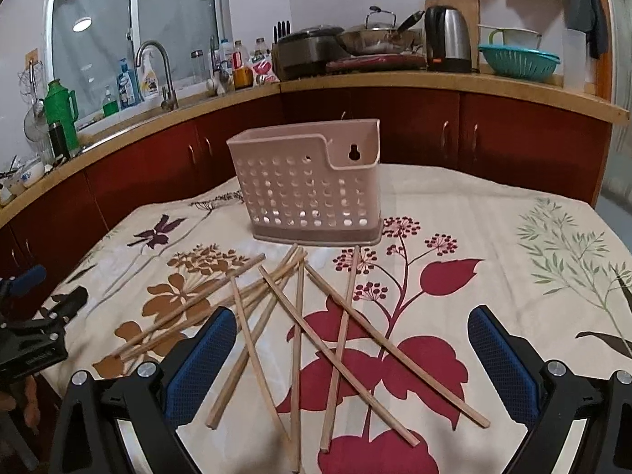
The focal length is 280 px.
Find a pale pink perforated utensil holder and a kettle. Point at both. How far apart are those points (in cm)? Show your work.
Pale pink perforated utensil holder: at (308, 180), depth ≈ 32.0 cm
Kettle: at (447, 34), depth ≈ 65.1 cm
Difference in the image plane ≈ 62.0 cm
Depth difference = 65.1 − 32.0 = 33.1 cm
Total distance = √(difference in the image plane² + depth difference²) = √(62.0² + 33.1²) = 70.3 cm
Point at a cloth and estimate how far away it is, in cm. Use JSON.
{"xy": [465, 242], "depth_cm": 34.5}
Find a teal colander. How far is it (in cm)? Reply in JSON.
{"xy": [518, 63], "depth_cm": 65.7}
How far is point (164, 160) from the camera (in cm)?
73.7
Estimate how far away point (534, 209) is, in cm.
39.6
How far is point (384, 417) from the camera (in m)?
0.176
